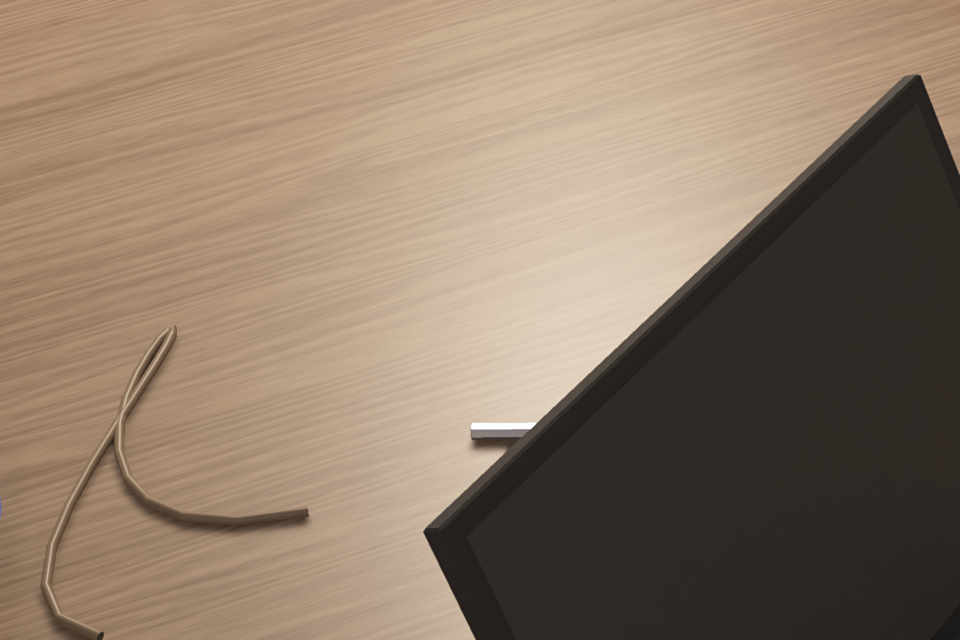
Weighing the point at (x=955, y=146) against the point at (x=879, y=344) for camera distance, the nearer is the point at (x=879, y=344).
Going straight from the point at (x=685, y=517) to the point at (x=181, y=615) covers 26.3 cm.
From the lens, the point at (x=685, y=517) is about 102.3 cm away.
Looking through the camera, the point at (x=49, y=192) is about 144.2 cm away.
The point at (x=427, y=96) is at a depth of 149.1 cm.
